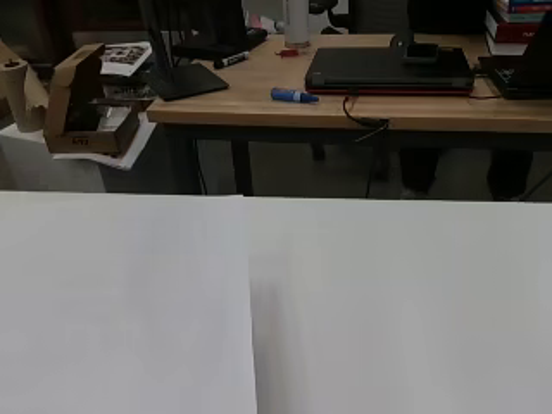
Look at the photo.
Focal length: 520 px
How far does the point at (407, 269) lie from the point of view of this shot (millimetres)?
545
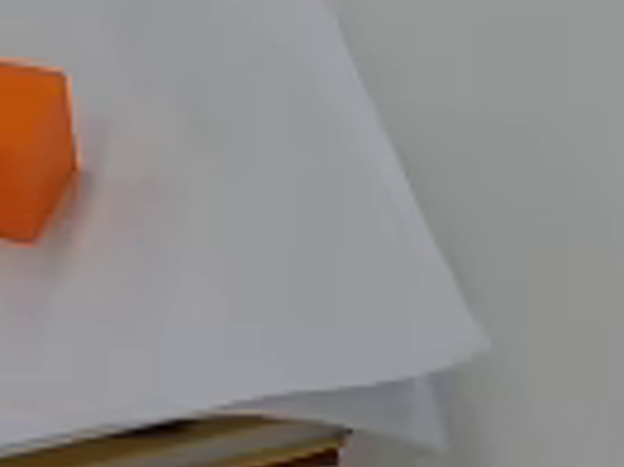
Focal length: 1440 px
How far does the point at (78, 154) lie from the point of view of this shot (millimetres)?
485
